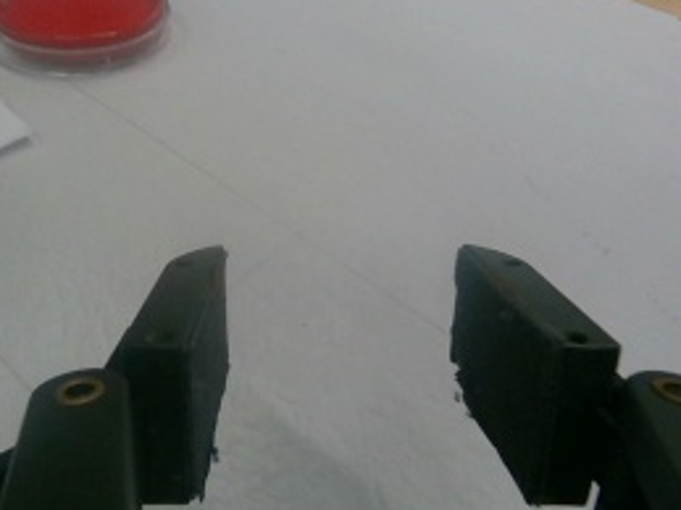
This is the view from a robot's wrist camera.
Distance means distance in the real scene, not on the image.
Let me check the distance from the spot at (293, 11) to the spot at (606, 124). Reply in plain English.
distance from the spot at (293, 11) to the spot at (606, 124) is roughly 16.1 cm
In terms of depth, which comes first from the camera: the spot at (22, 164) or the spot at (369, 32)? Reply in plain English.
Between the spot at (22, 164) and the spot at (369, 32), the one closer to the camera is the spot at (22, 164).
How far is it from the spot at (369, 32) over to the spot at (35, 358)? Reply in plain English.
A straight line from the spot at (369, 32) to the spot at (35, 358) would be 22.4 cm long.
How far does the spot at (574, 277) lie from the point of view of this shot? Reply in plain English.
In camera coordinates, the spot at (574, 277) has a depth of 19.6 cm.
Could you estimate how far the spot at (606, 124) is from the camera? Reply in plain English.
Along the camera's viewing axis, the spot at (606, 124) is 26.3 cm out.
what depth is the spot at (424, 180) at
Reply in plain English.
The camera is separated from the spot at (424, 180) by 21.9 cm.
